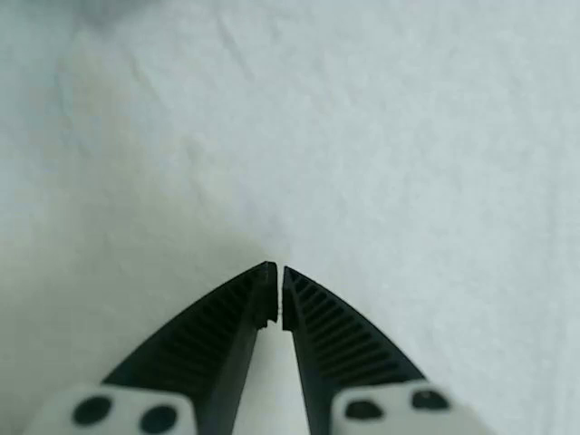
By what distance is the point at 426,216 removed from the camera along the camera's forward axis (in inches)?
5.58

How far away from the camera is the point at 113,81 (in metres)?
0.147

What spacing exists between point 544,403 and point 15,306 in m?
0.178

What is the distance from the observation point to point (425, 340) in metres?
0.137

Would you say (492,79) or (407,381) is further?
(492,79)

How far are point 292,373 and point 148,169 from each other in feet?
0.279

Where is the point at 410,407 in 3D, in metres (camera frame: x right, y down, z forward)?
(0.019, 0.034, 0.073)

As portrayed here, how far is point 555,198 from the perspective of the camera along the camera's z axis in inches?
5.64

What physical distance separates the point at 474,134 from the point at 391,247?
0.050m

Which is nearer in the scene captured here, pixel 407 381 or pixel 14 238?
pixel 407 381

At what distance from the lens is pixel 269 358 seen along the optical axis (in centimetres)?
13.5

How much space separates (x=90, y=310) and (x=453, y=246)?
124 mm

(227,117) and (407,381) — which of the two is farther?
(227,117)

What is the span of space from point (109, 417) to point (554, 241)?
0.142 metres

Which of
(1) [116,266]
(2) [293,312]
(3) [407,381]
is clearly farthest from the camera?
(1) [116,266]

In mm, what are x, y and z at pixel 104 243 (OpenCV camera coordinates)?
(-67, 9, 140)

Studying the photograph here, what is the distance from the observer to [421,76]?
0.148 m

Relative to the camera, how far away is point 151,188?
142mm

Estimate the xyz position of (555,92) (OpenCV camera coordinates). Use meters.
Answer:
(0.092, -0.045, 0.148)

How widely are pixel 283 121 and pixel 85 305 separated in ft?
0.301

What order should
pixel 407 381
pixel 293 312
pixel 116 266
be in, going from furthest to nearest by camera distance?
pixel 116 266, pixel 293 312, pixel 407 381

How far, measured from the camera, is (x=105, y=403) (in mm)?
72

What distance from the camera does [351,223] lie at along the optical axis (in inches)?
5.56
